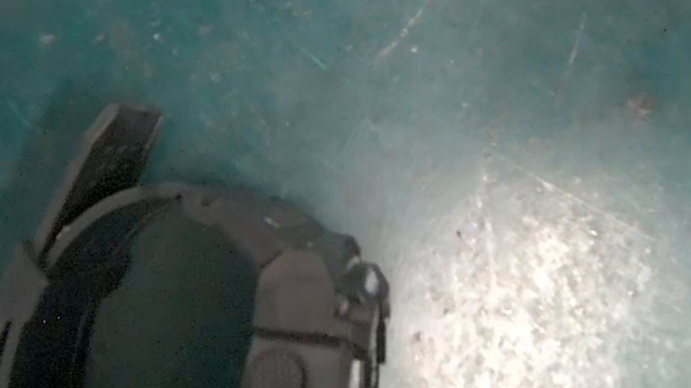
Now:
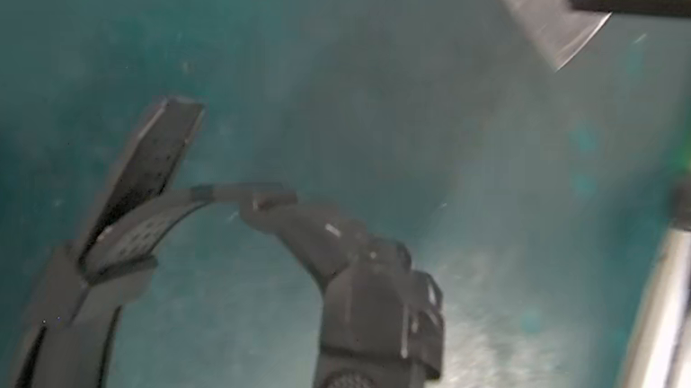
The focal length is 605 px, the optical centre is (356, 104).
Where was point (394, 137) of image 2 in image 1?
out of view
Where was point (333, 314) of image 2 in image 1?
on the gripper
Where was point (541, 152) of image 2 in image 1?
out of view
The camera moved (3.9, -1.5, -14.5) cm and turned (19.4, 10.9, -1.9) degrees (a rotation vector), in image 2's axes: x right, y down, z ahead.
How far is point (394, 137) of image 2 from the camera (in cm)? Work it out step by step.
Match in image 1: out of view, so can't triangulate
Depth by eye ≈ 32.2 cm
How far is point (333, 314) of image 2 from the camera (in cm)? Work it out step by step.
Match in image 1: it moves with the camera, so can't triangulate
Depth by eye ≈ 8.8 cm
